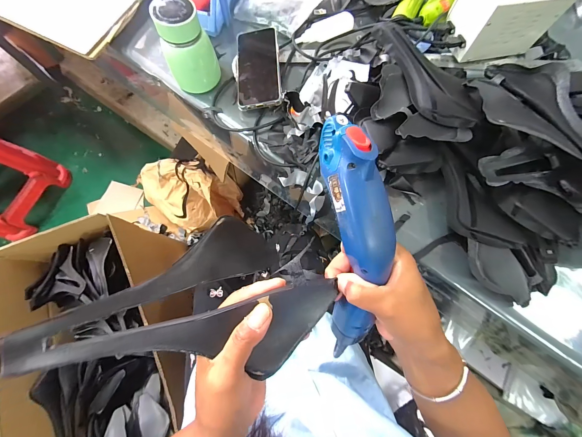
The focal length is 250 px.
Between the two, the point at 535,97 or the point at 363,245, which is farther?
the point at 535,97

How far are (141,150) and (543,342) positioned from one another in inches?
76.58

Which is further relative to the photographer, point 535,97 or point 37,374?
point 37,374

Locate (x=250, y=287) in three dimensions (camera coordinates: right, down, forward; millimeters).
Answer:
(-33, 57, 211)

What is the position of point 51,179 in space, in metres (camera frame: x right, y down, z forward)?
(-1.178, -0.191, 1.249)

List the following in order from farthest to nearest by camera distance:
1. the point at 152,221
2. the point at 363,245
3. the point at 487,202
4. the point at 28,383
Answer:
the point at 152,221
the point at 28,383
the point at 487,202
the point at 363,245

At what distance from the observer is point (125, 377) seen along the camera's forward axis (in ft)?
2.225

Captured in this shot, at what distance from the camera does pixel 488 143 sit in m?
0.447

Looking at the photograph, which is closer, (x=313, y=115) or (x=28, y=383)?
(x=313, y=115)

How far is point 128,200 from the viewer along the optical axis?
1283 mm

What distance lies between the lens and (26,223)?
4.005 ft

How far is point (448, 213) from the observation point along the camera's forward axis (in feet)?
1.298

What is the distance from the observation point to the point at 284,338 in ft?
0.686

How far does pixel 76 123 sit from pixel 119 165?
13.31 inches

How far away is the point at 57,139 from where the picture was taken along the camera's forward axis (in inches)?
55.66

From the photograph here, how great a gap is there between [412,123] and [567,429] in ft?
4.492

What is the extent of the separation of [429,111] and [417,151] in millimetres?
68

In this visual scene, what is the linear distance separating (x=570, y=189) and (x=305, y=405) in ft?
1.613

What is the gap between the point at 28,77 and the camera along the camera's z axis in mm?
1343

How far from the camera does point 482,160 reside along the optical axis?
0.368m

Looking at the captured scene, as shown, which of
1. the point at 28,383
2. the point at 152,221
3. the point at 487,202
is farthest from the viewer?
the point at 152,221

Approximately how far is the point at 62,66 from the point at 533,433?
2.685 meters

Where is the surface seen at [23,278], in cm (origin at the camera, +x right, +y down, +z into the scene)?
(-76.7, 17.2, 72.9)
